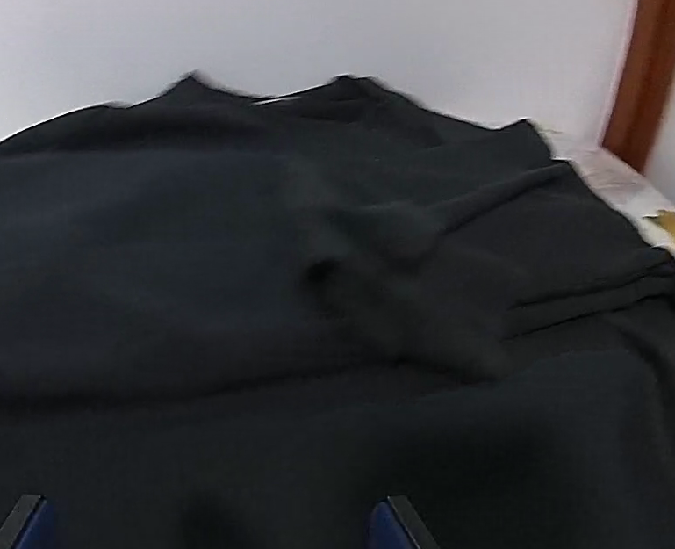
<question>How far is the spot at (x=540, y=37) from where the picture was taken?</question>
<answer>53.2 cm</answer>
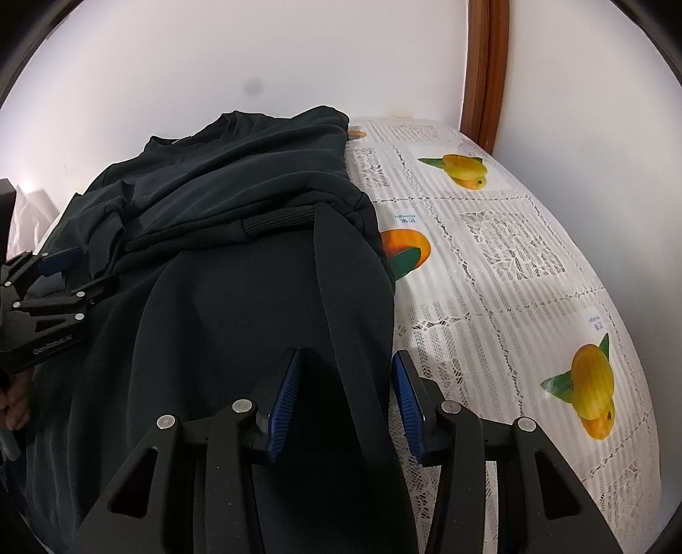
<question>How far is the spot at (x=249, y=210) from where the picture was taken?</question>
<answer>16.1 cm</answer>
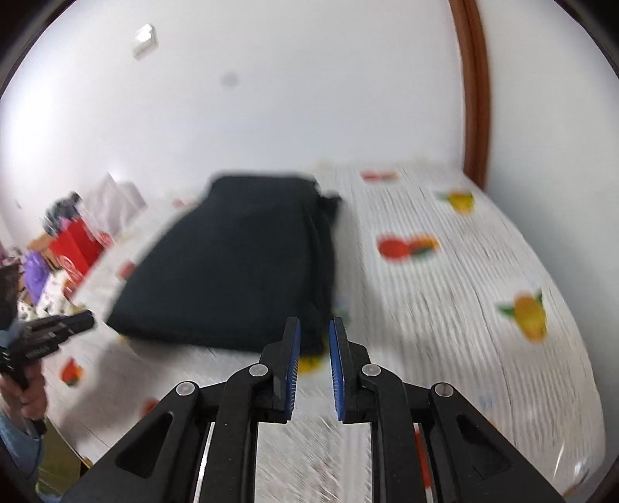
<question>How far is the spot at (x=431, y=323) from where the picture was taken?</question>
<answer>21.0 cm</answer>
